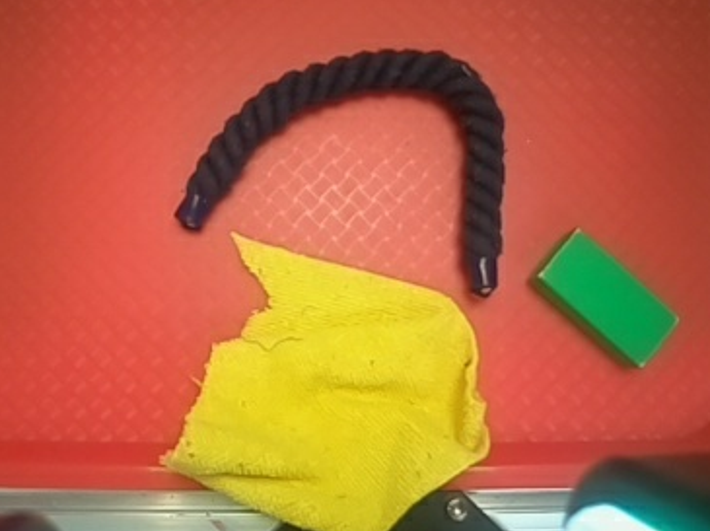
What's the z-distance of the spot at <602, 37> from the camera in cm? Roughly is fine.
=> 31
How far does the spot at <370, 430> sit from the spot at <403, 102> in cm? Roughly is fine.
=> 15
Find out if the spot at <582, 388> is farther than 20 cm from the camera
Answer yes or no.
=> yes
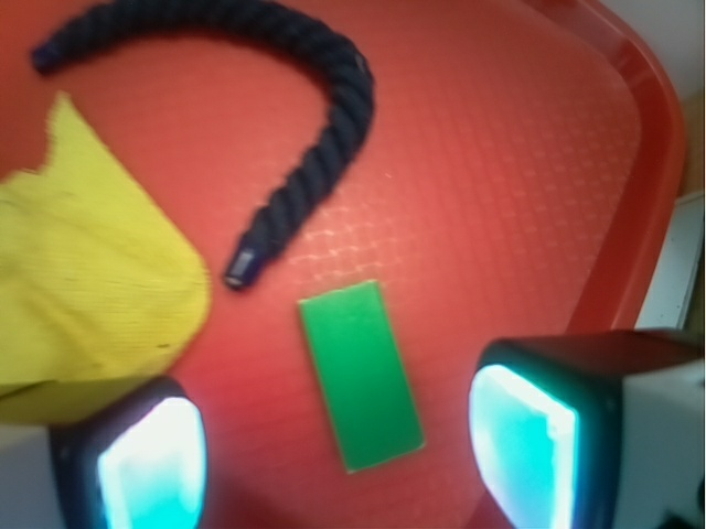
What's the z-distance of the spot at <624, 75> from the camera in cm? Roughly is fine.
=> 17
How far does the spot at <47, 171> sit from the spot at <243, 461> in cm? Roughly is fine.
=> 14
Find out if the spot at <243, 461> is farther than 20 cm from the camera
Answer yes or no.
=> no
